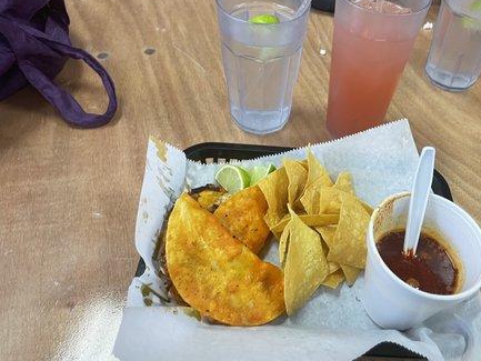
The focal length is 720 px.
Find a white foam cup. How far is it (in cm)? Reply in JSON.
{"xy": [408, 298], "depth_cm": 52.1}
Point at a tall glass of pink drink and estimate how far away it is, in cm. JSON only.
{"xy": [371, 47], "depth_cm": 65.1}
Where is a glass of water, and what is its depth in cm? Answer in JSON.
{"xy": [261, 49], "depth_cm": 66.2}
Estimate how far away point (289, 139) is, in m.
0.72
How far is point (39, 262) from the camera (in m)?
0.60
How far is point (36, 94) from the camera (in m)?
0.74
